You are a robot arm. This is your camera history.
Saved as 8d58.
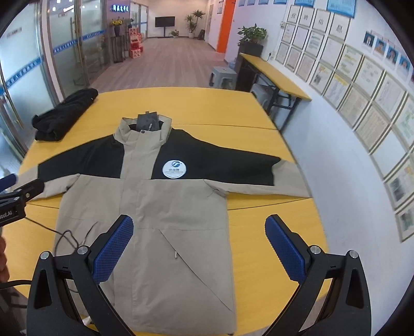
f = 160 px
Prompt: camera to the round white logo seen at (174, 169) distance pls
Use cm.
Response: 54.3

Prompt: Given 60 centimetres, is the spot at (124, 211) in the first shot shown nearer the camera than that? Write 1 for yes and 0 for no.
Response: 1

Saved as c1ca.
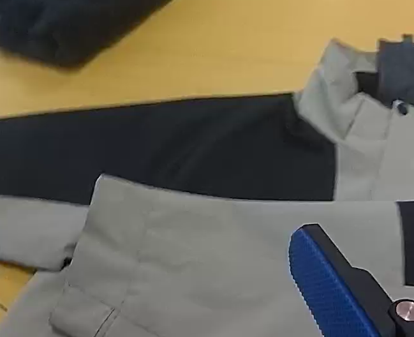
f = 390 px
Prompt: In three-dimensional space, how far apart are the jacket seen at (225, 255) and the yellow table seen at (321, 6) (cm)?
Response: 47.2

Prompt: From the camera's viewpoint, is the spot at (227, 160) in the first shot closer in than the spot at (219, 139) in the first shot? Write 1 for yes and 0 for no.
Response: 1

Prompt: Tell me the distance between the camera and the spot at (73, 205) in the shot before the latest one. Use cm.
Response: 40.4

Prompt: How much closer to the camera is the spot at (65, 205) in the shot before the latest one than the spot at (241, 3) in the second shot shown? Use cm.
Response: 24.6

